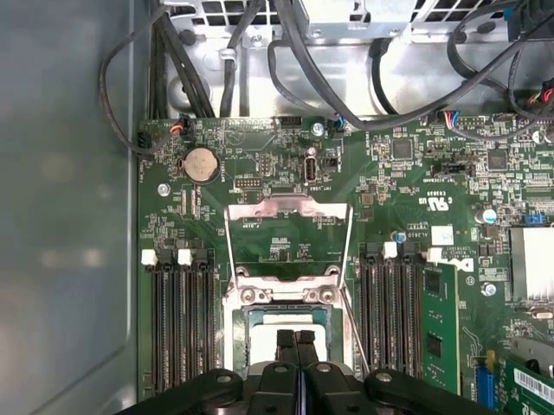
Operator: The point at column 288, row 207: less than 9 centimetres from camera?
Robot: no
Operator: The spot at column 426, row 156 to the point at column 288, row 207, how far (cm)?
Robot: The distance separating the spot at column 426, row 156 and the point at column 288, row 207 is roughly 9.0 centimetres.
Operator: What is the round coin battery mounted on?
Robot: The green circuit board
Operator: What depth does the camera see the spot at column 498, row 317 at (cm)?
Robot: The depth at the spot at column 498, row 317 is 20.3 centimetres.
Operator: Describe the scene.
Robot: A green motherboard sits inside a metal computer case, with dark cables running across the top. An open metal CPU socket frame is near the middle, with banks of memory slots on both sides. A black gripper reaches in from the bottom edge toward the socket.
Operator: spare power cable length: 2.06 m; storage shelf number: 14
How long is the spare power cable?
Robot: 2.06 m
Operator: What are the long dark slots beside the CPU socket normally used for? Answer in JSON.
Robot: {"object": "memory slots", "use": "holding RAM modules"}
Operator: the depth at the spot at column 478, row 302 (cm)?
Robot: The camera sees the spot at column 478, row 302 at a depth of 20.4 centimetres.
